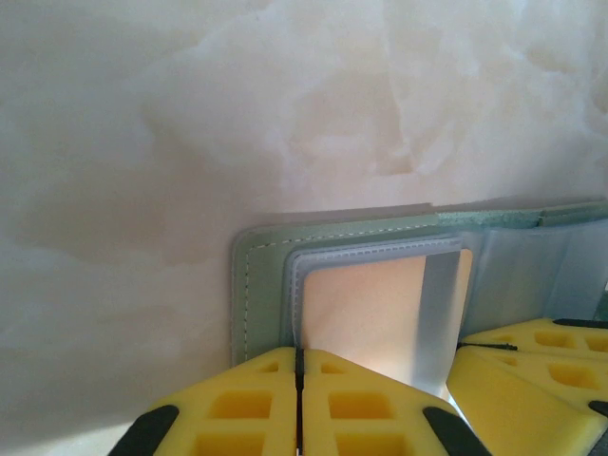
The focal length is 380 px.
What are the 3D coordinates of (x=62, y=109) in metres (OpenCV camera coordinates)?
(-0.039, -0.020, 0.062)

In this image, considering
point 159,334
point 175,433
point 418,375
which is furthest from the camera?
point 418,375

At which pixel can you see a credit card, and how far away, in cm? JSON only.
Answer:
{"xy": [366, 309], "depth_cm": 10.0}

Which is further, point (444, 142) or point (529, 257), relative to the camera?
point (529, 257)

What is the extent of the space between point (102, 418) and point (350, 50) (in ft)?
0.320

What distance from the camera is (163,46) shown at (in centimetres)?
6.5

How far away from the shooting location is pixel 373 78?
8.5cm

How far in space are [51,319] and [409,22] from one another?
0.098 metres

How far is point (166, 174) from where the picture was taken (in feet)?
0.236

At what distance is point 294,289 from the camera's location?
90mm

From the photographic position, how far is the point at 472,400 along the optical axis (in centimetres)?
10.9

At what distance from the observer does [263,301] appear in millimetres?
89

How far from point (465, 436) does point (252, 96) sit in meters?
0.070

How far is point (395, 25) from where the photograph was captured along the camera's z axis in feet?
0.272

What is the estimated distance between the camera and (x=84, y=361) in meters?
0.076

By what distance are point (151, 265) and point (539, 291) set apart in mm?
126

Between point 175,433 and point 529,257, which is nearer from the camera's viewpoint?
point 175,433

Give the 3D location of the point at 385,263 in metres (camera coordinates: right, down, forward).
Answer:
(0.023, 0.009, 0.099)
